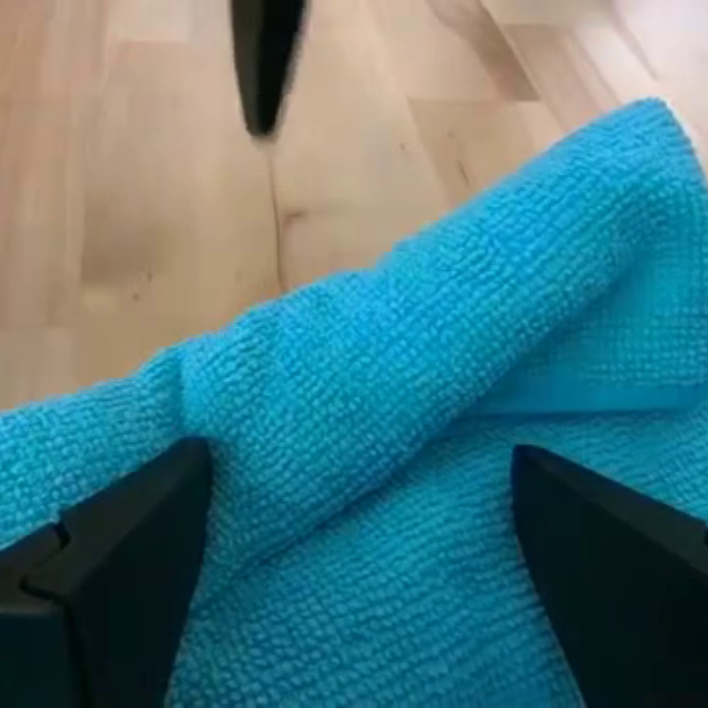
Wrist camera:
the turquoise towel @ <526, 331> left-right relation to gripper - Right
